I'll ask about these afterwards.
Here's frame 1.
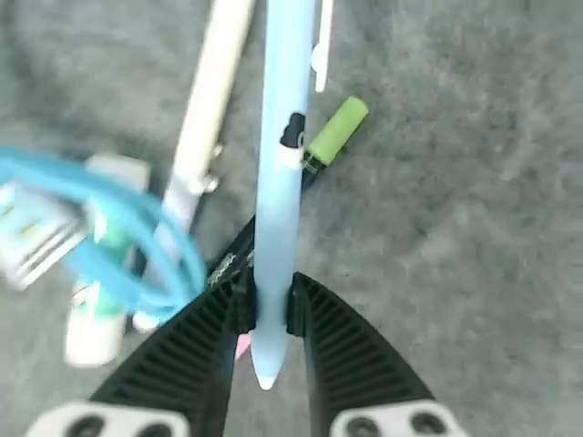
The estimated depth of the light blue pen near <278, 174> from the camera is 0.115 m.
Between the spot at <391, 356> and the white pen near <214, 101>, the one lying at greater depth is the white pen near <214, 101>.
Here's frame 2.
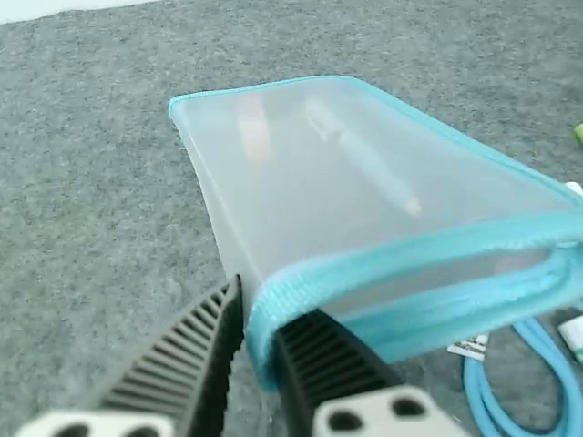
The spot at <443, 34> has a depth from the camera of 0.274 m.
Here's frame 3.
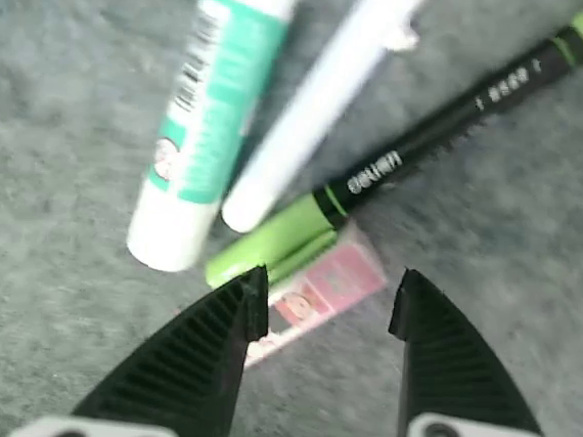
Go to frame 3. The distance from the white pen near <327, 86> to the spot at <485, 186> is 0.056 m.
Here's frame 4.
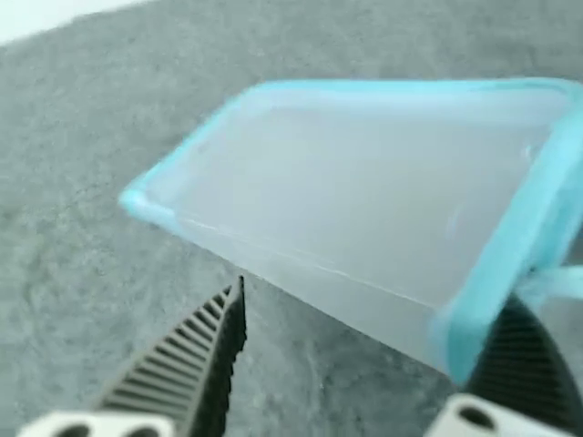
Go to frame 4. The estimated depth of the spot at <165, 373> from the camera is 0.087 m.
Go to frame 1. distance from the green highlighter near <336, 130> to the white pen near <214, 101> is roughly 0.047 m
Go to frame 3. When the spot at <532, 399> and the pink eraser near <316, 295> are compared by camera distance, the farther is the spot at <532, 399>.
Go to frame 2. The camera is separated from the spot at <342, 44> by 0.276 m.
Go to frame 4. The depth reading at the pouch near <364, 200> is 0.204 m.
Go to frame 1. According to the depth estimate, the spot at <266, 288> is 0.126 m from the camera.
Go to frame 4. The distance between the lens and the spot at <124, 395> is 0.081 m.
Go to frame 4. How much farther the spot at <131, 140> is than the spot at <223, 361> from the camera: 0.159 m.
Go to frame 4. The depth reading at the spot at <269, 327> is 0.201 m.
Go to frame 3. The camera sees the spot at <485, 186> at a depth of 0.133 m.
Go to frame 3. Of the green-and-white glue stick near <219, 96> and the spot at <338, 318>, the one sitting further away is the spot at <338, 318>.
